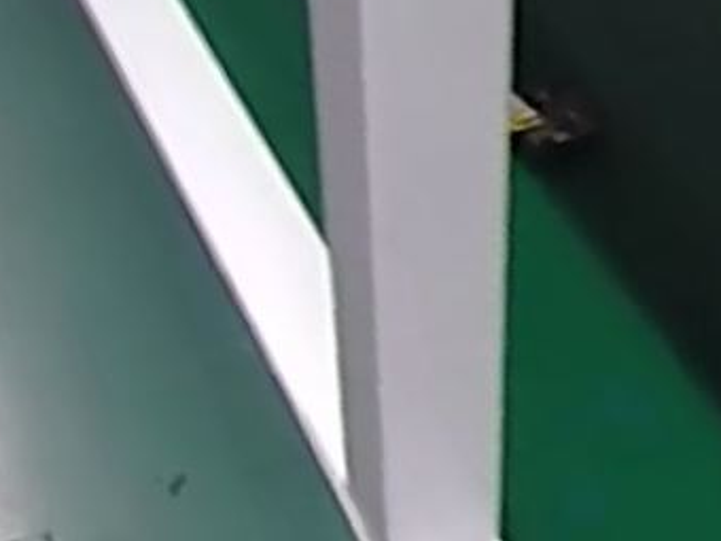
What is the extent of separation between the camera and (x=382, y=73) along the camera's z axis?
21.12 inches

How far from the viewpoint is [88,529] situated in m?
0.56

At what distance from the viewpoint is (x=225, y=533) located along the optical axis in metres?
0.55

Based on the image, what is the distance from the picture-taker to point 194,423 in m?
0.58

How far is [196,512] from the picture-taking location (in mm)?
554

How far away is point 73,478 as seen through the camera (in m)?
0.57

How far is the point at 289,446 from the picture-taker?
0.57 meters
